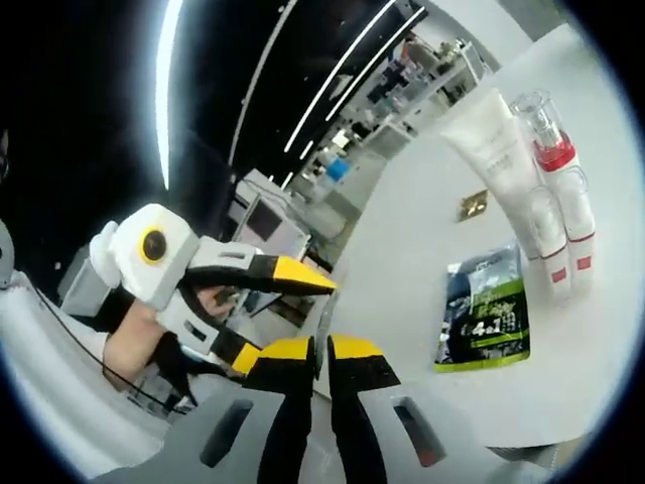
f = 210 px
(1) Please report the distance between the lens and the spot at pixel (489, 328). (in m) Return JSON.
Solution: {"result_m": 0.16}
(2) Please report the distance between the lens and the glossy green sachet at (485, 324). (in m) Return JSON.
Solution: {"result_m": 0.17}
(3) Please report the distance between the lens and the spot at pixel (292, 149). (in m) Return JSON.
Solution: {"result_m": 4.79}
(4) Please report the distance between the lens and the spot at pixel (475, 273). (in m) Return JSON.
Solution: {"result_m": 0.23}
(5) Please report the distance between the lens and the spot at pixel (211, 122). (in m) Return JSON.
Solution: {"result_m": 2.52}
(6) Please report the distance between the lens and the spot at pixel (255, 159). (in m) Return JSON.
Solution: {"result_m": 4.48}
(7) Estimate depth: the spot at pixel (260, 159). (in m) Return JSON.
Solution: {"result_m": 4.57}
